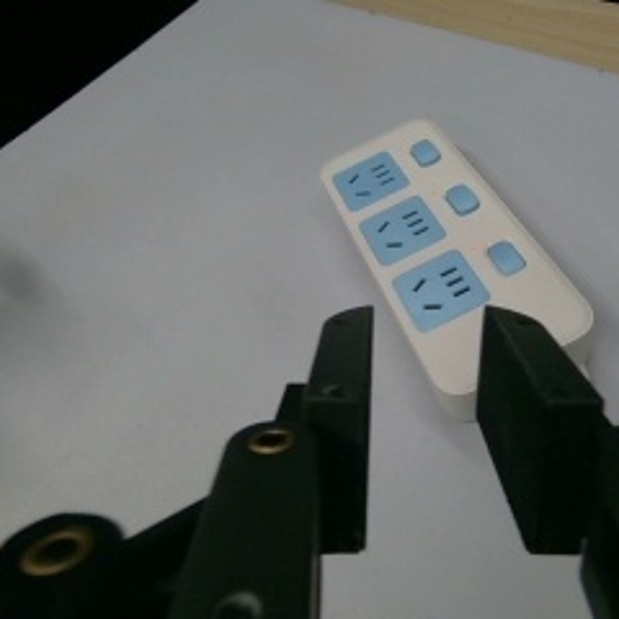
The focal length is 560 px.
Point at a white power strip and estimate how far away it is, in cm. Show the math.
Location: (457, 261)
Endpoints: (388, 300), (523, 228)
Size in the image = √((523 − 388)² + (300 − 228)²) = 153 px
Real size ≈ 6.9 cm
Distance = focal length × real size / size in the image = 560 × 6.9 / 153 = 25.3 cm
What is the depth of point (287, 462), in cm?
6.7
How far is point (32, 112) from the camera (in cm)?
55.7
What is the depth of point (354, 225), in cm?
28.3
